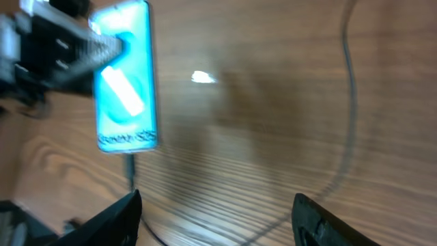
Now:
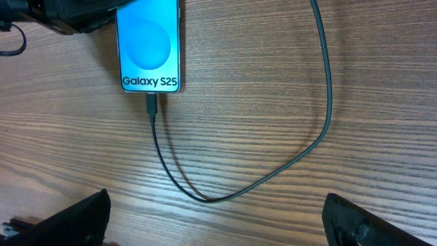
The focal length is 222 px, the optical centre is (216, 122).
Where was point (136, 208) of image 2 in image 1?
[188, 232]
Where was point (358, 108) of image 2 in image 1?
[411, 177]
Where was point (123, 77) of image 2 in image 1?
moved
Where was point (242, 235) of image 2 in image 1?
out of view
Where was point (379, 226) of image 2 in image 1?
on the gripper
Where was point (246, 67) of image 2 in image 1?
[313, 128]
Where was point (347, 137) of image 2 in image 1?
[401, 201]
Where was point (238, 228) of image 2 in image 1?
out of view
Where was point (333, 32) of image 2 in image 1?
[390, 113]
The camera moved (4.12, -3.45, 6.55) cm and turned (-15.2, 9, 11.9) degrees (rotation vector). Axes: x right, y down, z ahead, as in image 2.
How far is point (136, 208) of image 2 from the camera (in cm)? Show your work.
In image 1: (188, 232)
Lens distortion: small
Corrected for the turn = (188, 232) rotated by (15.2, -9, -11.9) degrees = (172, 174)
Disparity in x = 172 − 136 = 36 px
Pixels from centre = 172 − 216 = -44 px
Depth = (focal length × move right − pixels from centre × move ahead) / disparity = (222 × 4.12 − (-44) × 6.55) / 36 = (914.64 − (-288.2)) / 36 = 1202.84 / 36 = 33.4 cm
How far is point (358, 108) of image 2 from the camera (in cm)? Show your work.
In image 1: (411, 177)
Lens distortion: small
Corrected for the turn = (411, 177) rotated by (15.2, -9, -11.9) degrees = (356, 82)
Disparity in y = 82 − 108 = -26 px
Pixels from centre = 82 − 122 = -40 px
Depth = (focal length × move down − pixels from centre × move ahead) / disparity = (222 × (-3.45) − (-40) × 6.55) / (-26) = (-765.9 − (-262)) / (-26) = -503.9 / (-26) = 19.4 cm
